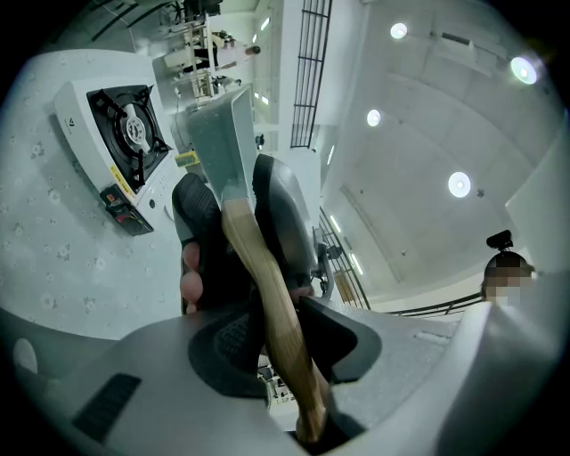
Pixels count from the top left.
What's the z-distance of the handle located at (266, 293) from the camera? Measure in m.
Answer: ~0.08 m
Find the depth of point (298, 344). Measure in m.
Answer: ~0.07 m
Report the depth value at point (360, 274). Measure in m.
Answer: ~5.20 m
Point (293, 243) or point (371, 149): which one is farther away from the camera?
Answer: point (371, 149)
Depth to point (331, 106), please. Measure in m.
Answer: ~3.61 m
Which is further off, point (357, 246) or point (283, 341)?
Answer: point (357, 246)
